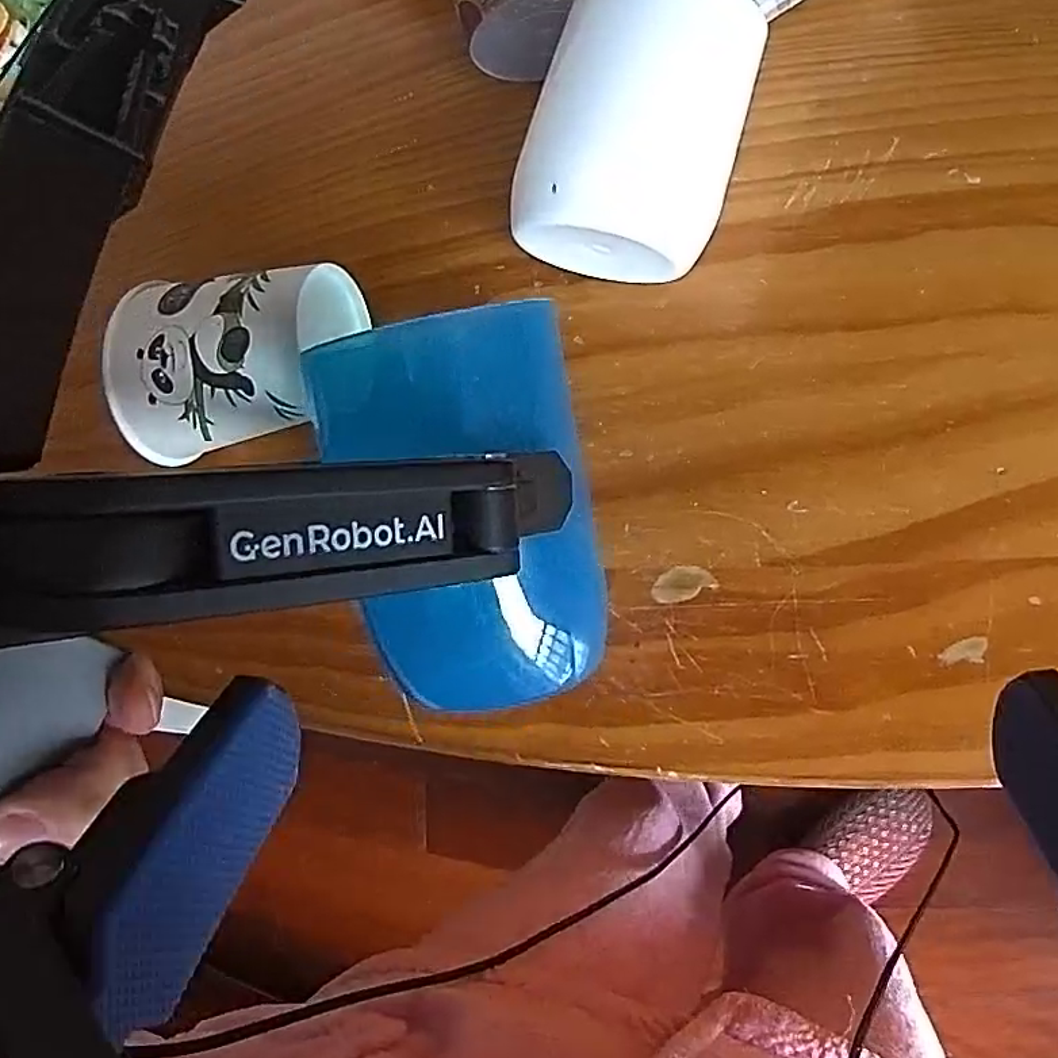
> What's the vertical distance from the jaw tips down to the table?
The drop is 106 millimetres.
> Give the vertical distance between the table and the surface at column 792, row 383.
Its height is 0 millimetres.
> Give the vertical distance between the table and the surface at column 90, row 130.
Its height is 183 millimetres.
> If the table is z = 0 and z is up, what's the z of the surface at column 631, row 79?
Its height is 52 millimetres.
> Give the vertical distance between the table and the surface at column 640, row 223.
Its height is 43 millimetres.
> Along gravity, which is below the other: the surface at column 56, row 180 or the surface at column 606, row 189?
The surface at column 606, row 189 is lower.
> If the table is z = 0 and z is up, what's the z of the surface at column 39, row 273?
It's 184 millimetres up.
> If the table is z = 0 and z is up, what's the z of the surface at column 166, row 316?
Its height is 63 millimetres.
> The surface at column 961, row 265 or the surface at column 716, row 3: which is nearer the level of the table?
It's the surface at column 961, row 265.
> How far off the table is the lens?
The camera is at 233 millimetres.
